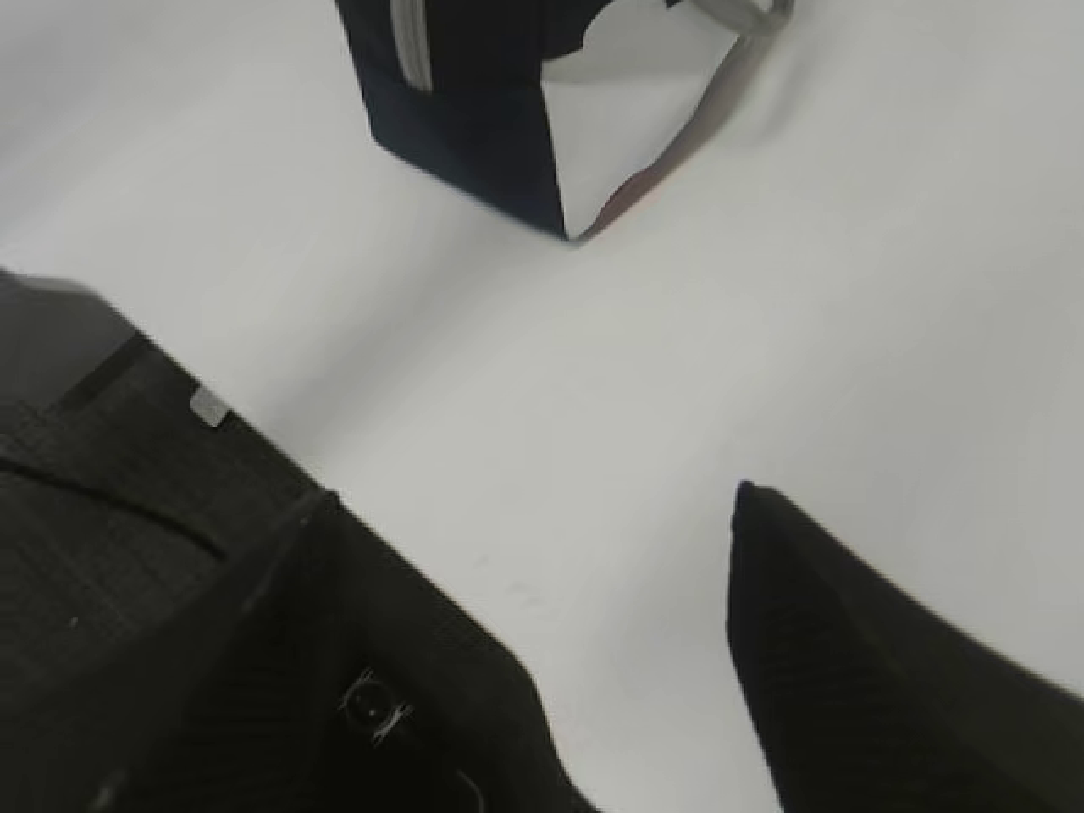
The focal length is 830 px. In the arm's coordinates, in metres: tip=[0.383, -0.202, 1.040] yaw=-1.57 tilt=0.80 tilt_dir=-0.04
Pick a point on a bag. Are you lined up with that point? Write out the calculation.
Bag: at (476, 119)
Spot straight below the gripper: (505, 652)
Error right in the image ≈ -0.016 m
Error up in the image ≈ 0.246 m
Image right, in the arm's axes = (cos(yaw), sin(yaw)) = (cos(-1.57), sin(-1.57)) = (0.001, -1.000)
Image up, in the arm's axes = (-sin(yaw), cos(yaw)) = (1.000, 0.001)
Move = error right · image right + error up · image up = -0.016 · (0.001, -1.000) + 0.246 · (1.000, 0.001) = (0.246, 0.016) m
New position = tip + move = (0.383, -0.202) + (0.246, 0.016) = (0.629, -0.186) m
Length of the move = √(0.246² + 0.016²) = 0.247 m
Lined up (within 0.02 m)? 0.247 ≥ 0.02, so no
